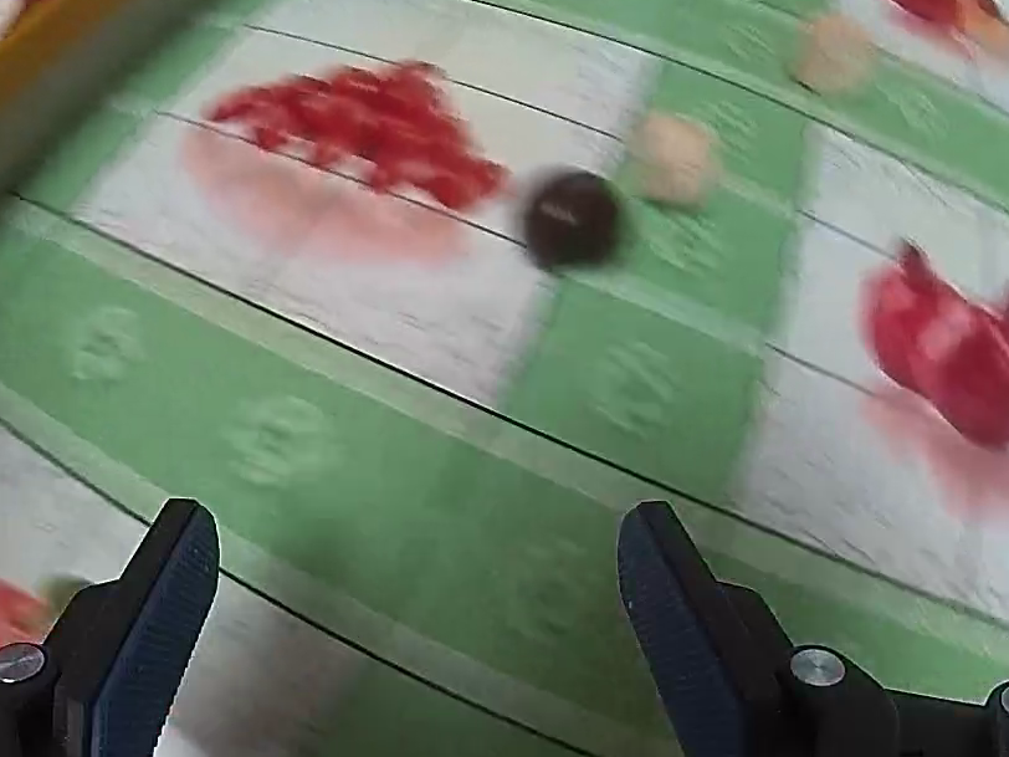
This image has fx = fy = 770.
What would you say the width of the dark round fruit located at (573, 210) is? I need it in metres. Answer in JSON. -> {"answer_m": 0.023}
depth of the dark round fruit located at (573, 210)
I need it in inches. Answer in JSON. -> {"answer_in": 6.9}
